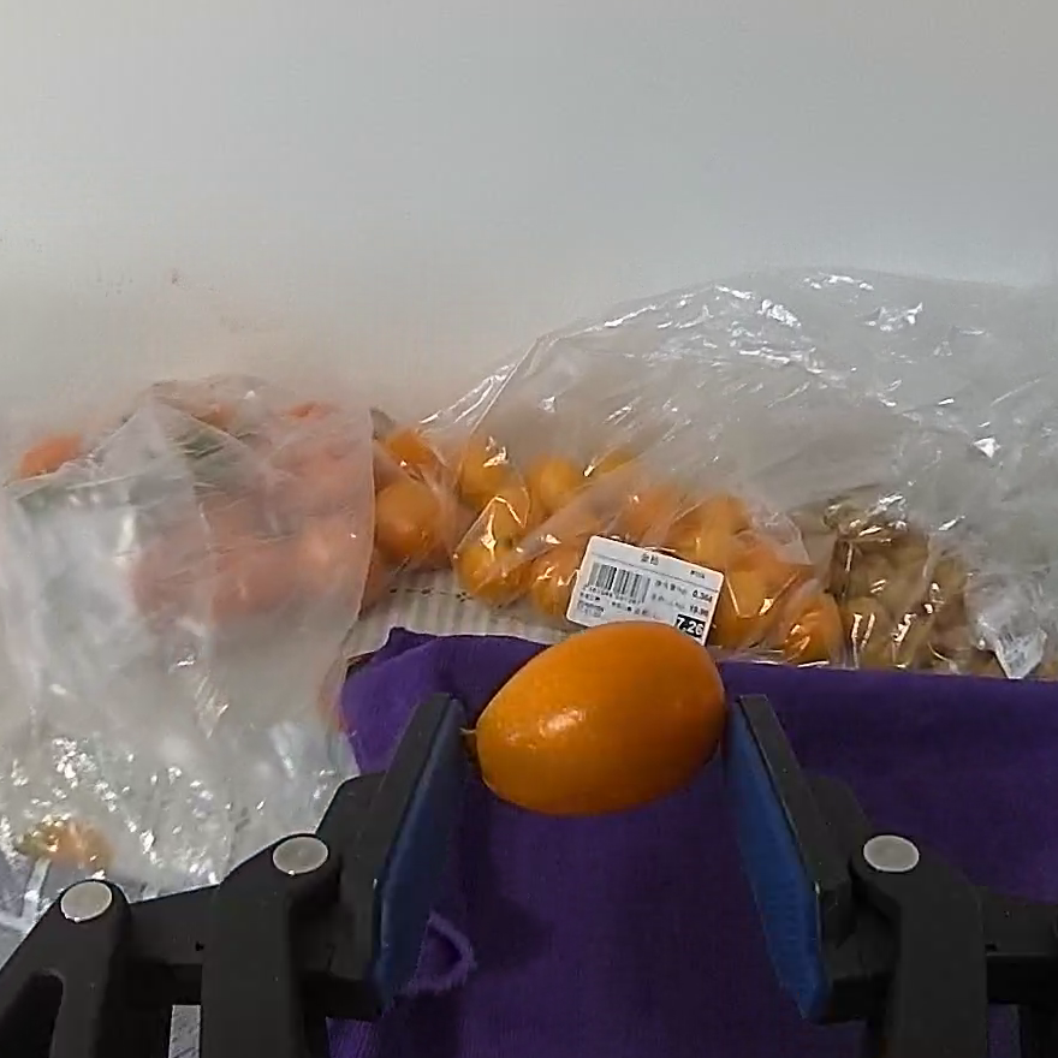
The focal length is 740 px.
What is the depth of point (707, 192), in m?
0.304
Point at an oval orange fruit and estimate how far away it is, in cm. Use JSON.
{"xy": [602, 720], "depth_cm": 10.5}
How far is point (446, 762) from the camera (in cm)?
10.1
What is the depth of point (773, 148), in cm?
29.0
